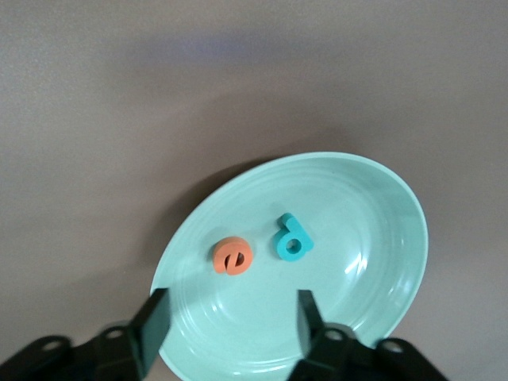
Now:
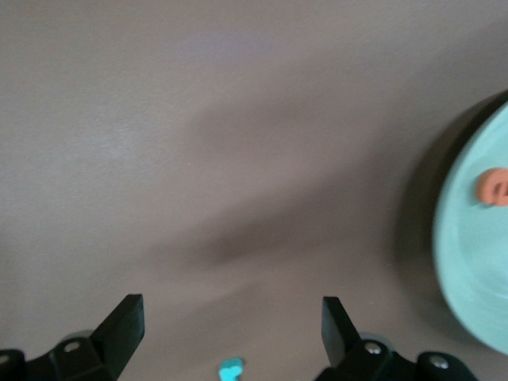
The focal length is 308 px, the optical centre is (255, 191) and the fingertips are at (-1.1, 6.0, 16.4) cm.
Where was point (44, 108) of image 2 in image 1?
out of view
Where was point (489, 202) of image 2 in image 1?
[218, 268]
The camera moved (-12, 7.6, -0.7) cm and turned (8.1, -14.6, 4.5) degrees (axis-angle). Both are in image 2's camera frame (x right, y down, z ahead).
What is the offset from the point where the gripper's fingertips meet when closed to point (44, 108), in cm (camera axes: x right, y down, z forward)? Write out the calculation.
Match in image 1: out of view, so can't triangulate
Depth ≈ 18.3 cm
Right of the camera ≈ -12.7 cm
Down from the camera ≈ -5.0 cm
From the fingertips = (right, down, depth) − fingertips = (-12.7, -5.0, 18.3) − (-1.1, 6.0, 16.4) = (-11.6, -11.0, 1.9) cm
Would the fingertips close on that exact spot? no
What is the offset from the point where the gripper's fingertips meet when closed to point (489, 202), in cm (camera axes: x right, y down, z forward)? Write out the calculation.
Match in image 1: (218, 268)
Lens distortion: small
Corrected for the turn = (218, 268) rotated by (-8.1, 14.6, -4.5) degrees = (305, 317)
Disparity in x = 305 − 489 = -184 px
Pixels from centre = 305 − 255 = 50 px
Depth = (focal length × move right − pixels from centre × move ahead) / disparity = (308 × (-12) − 50 × (-0.7)) / (-184) = (-3696 − (-35)) / (-184) = -3661 / (-184) = 19.9 cm
Right of the camera ≈ 15.3 cm
Down from the camera ≈ 0.7 cm
From the fingertips = (right, down, depth) − fingertips = (15.3, 0.7, 19.9) − (-1.1, 6.0, 16.4) = (16.4, -5.3, 3.5) cm
Would the fingertips close on that exact spot? no
